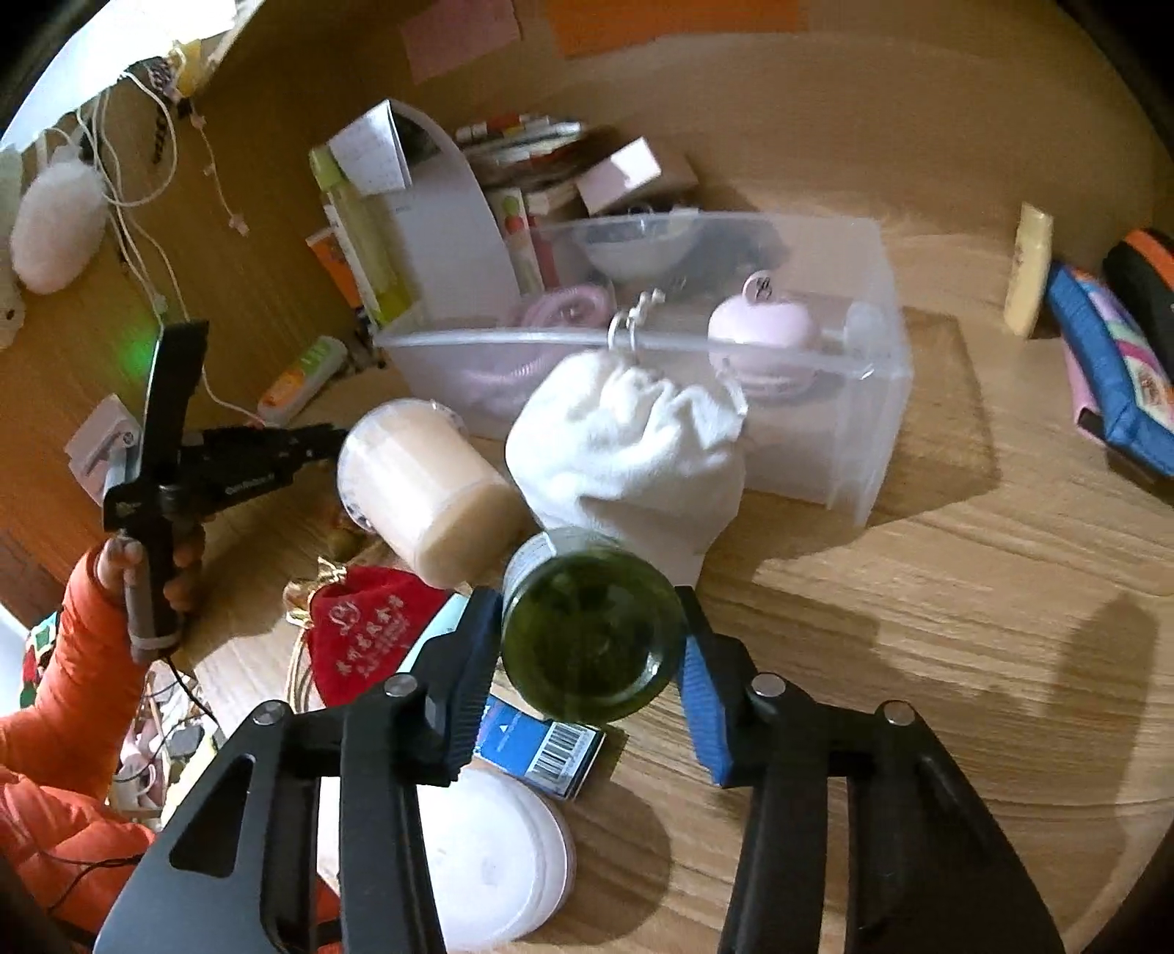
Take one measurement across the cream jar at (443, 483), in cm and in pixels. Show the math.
Actual size: about 5.3 cm
Edge pixels: (388, 545), (475, 449)
Size in pixels = sqrt((475 - 388)^2 + (545 - 449)^2) = 130 px
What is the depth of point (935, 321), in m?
0.24
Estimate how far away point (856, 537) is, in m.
0.16
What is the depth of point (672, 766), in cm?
12.5
